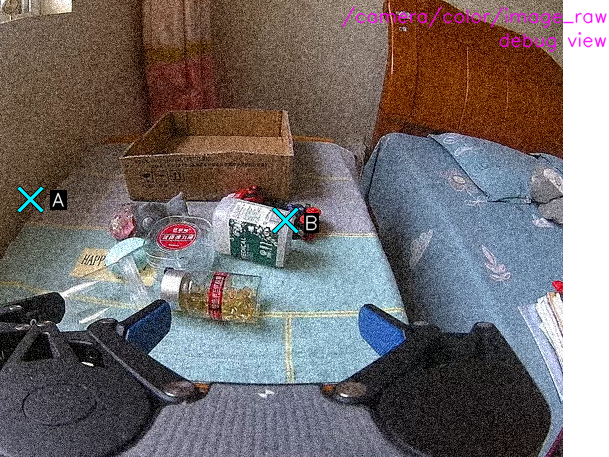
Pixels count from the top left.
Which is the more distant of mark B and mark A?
Mark A
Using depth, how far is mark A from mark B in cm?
About 50.9 cm
